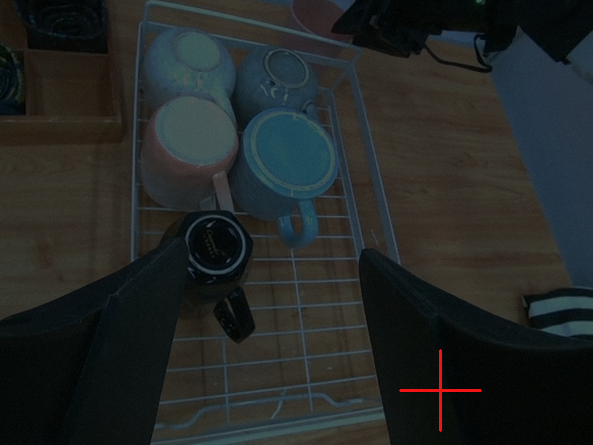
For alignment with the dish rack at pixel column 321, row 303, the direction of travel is right.
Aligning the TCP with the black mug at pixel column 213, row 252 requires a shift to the left.
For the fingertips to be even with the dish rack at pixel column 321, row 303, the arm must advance 13.8 cm.
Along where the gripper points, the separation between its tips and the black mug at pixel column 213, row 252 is 7.9 cm.
